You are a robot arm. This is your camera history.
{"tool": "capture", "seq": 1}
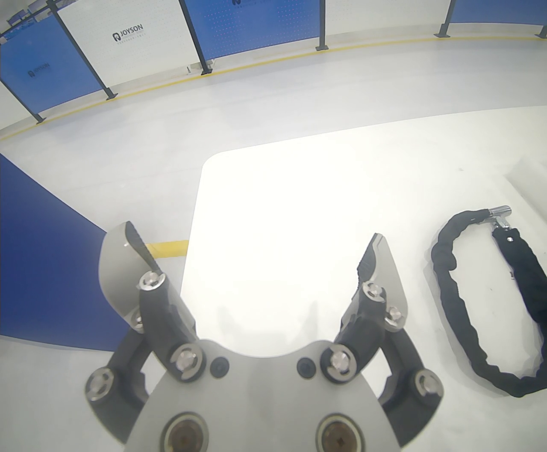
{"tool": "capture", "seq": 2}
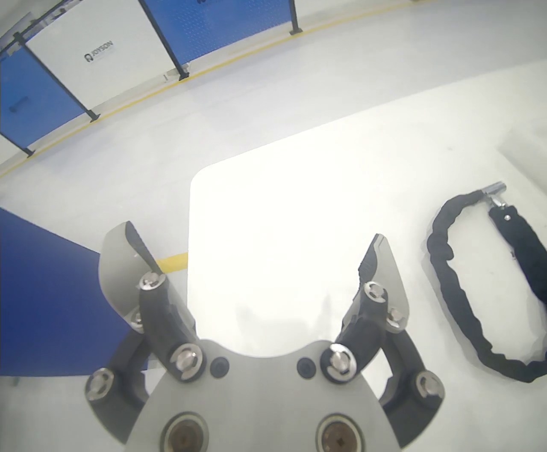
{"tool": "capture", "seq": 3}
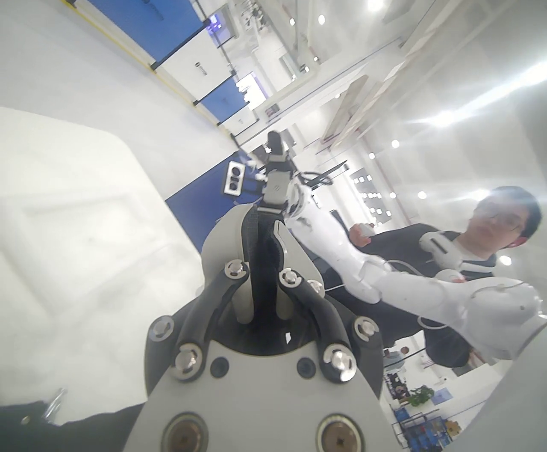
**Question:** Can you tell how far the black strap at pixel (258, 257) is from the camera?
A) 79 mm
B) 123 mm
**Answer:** B

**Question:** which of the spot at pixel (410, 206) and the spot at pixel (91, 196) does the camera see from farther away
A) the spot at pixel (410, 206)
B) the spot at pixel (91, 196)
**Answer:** A

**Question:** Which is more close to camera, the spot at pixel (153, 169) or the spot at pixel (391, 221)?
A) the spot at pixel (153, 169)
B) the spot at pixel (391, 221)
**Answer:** A

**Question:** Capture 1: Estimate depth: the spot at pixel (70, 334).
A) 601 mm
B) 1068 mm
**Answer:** A

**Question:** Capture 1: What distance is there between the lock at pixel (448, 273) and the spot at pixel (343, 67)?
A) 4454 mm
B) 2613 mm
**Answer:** B

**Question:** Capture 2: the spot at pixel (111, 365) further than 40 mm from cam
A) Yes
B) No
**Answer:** A

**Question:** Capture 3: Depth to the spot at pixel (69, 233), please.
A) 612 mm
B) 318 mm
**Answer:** B

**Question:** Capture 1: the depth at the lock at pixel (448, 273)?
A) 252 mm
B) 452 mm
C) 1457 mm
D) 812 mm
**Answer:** A

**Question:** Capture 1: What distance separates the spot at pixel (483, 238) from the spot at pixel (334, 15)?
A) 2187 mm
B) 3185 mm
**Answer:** B

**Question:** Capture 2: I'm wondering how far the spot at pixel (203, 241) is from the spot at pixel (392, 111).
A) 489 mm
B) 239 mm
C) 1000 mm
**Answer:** A

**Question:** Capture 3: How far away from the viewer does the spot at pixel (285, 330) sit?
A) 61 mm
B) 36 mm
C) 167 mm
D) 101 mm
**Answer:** D

